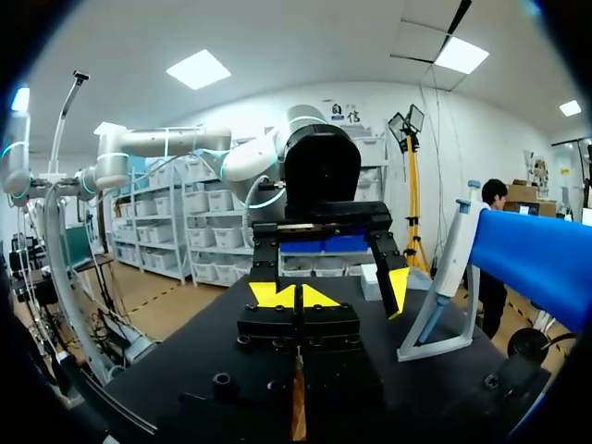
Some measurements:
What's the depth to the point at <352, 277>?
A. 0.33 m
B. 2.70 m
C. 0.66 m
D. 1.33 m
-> C
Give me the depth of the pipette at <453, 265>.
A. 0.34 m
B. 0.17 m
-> B
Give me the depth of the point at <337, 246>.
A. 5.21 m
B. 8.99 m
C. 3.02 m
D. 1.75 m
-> D
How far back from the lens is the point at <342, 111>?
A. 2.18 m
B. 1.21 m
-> A
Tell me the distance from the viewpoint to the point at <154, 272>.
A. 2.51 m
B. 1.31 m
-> A
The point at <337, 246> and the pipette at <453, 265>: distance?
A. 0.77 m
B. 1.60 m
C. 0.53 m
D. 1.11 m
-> B
